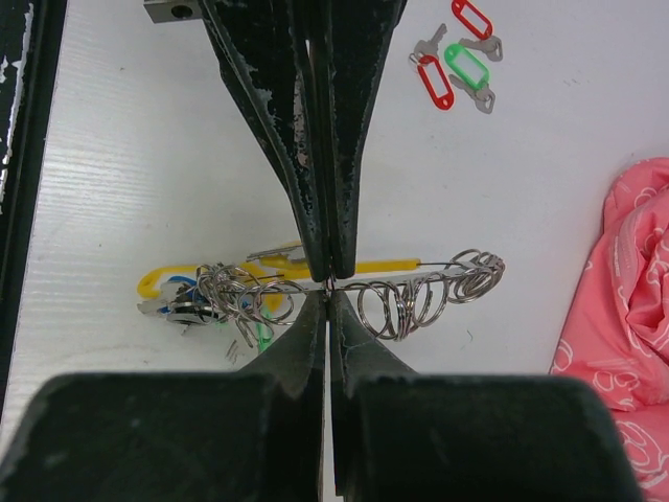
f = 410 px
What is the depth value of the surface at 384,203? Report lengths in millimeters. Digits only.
314
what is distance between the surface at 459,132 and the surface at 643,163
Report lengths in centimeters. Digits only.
23
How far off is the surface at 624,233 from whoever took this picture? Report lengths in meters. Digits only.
0.38
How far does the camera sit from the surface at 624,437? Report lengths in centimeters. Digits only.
31
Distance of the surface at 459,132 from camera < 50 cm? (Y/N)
Y
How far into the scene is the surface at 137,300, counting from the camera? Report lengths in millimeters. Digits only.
237
